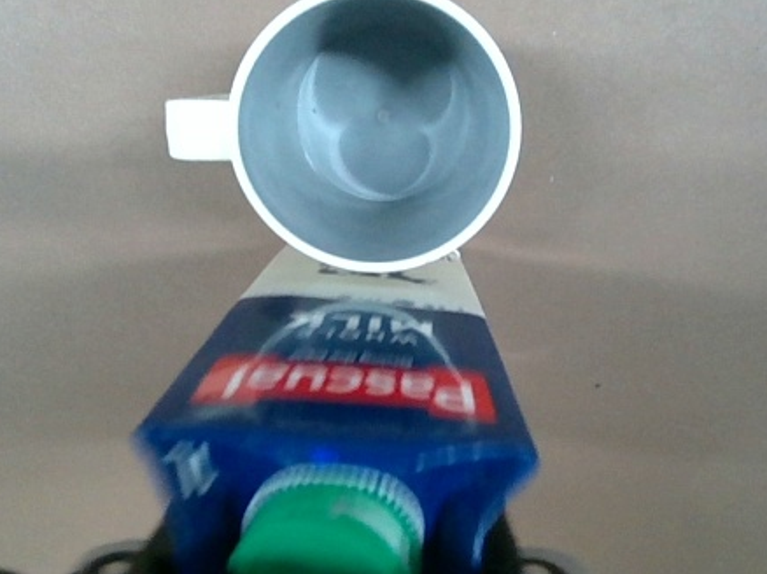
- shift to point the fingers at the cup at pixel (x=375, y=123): Right 1 centimeter, then up 12 centimeters
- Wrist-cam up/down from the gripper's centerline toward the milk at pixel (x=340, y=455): Up
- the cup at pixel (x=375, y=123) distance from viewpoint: 28 centimeters
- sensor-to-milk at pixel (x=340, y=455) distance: 11 centimeters
